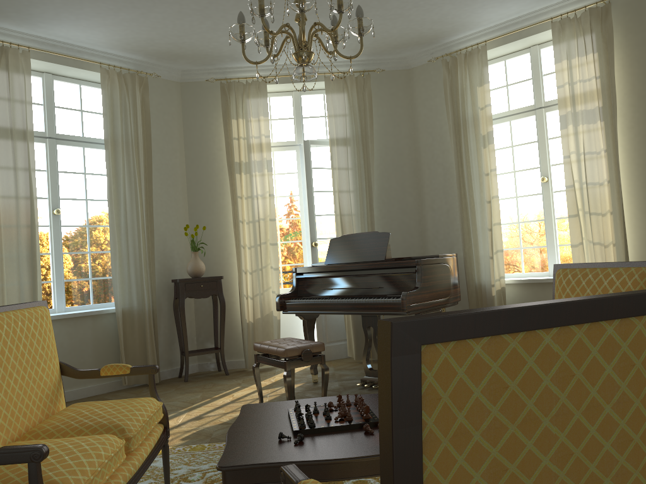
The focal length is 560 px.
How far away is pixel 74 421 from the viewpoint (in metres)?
2.42

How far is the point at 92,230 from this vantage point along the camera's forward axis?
6.16 metres

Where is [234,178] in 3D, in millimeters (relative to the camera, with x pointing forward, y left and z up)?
(6622, 1049, 750)

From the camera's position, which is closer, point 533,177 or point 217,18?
point 217,18

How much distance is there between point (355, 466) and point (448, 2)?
4.74m

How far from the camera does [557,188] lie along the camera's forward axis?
6.01 meters

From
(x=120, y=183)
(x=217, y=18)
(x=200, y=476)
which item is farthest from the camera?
(x=120, y=183)

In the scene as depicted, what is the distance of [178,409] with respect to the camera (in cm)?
485

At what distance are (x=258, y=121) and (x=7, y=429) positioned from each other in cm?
486

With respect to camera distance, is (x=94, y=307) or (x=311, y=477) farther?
(x=94, y=307)

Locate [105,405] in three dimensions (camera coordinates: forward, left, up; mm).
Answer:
(2622, 1019, -767)

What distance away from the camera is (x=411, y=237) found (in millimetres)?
6807

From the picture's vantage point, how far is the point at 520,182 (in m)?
6.29

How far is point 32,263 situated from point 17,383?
303 cm

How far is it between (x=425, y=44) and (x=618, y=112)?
2225 millimetres

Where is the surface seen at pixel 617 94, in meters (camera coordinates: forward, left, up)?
(5.31, -2.79, 1.40)

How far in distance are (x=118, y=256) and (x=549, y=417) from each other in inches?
220

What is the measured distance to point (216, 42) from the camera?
5.94 meters

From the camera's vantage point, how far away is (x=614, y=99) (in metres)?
5.16

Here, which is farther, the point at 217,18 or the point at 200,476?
the point at 217,18

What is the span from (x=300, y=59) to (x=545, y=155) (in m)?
4.08

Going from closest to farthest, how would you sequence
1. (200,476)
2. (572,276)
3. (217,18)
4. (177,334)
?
(572,276) < (200,476) < (217,18) < (177,334)

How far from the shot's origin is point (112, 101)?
594 centimetres
